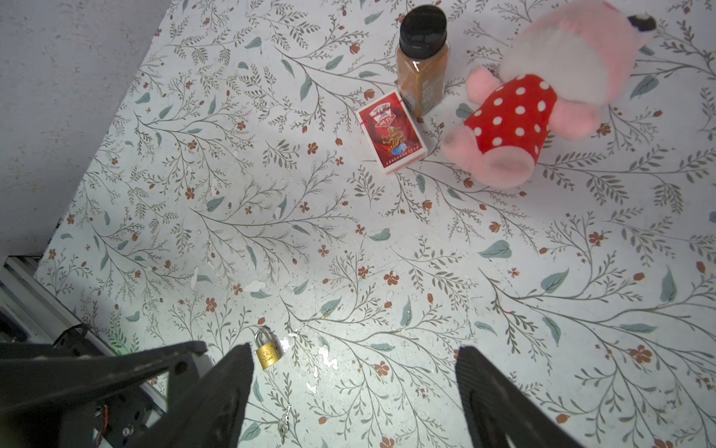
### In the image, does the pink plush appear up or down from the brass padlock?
up

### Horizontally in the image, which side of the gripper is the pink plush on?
right

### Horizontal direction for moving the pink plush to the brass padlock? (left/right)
left

